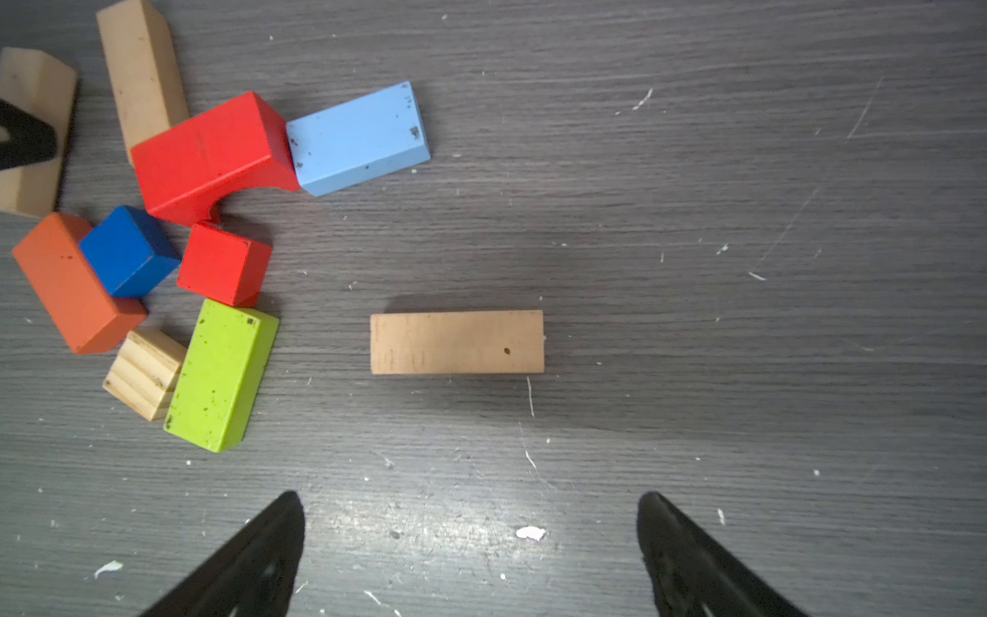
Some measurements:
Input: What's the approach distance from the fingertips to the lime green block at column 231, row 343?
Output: 7.5 centimeters
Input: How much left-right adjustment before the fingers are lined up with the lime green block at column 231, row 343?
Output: 11.1 centimeters left
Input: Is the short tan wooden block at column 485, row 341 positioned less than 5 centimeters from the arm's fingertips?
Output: No
